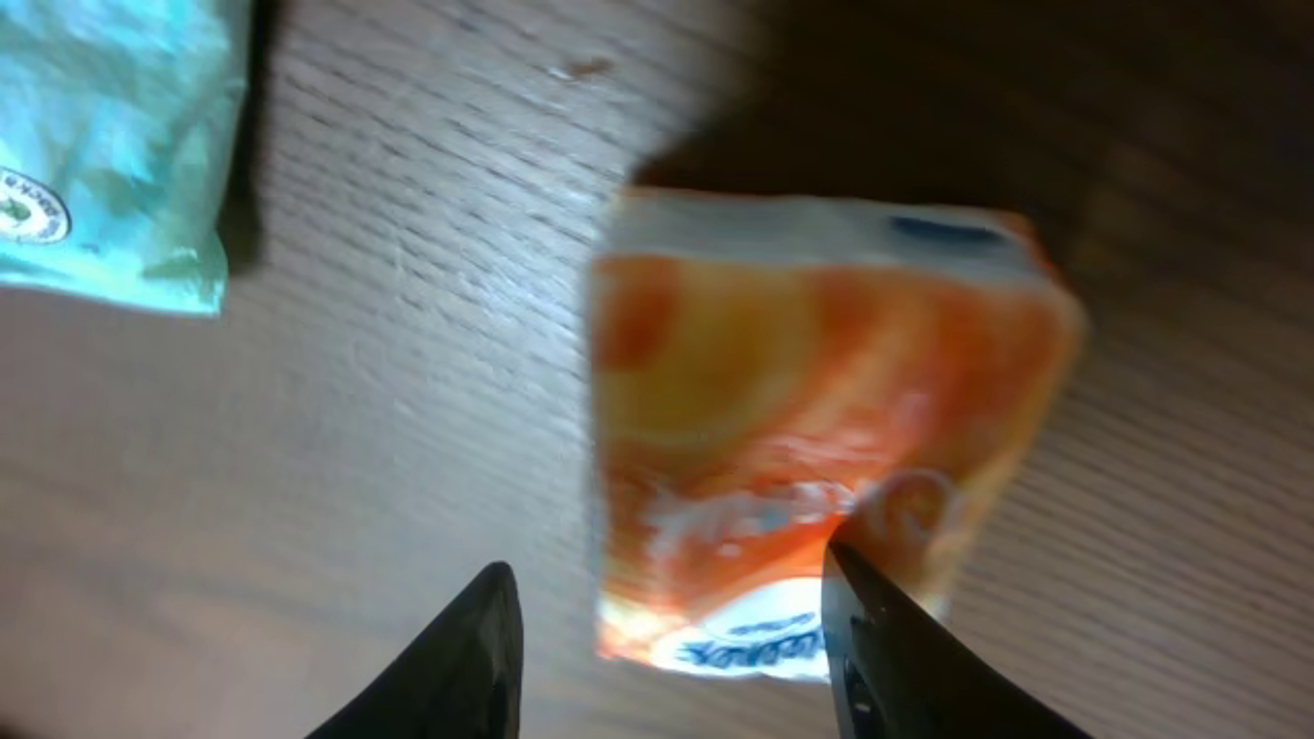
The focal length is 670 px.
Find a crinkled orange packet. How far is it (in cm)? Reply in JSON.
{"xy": [836, 337], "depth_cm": 7.5}
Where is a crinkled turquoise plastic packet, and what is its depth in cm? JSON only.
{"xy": [120, 68], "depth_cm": 7.1}
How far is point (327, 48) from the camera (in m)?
0.09
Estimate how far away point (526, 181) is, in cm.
9.4
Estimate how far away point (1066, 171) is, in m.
0.08
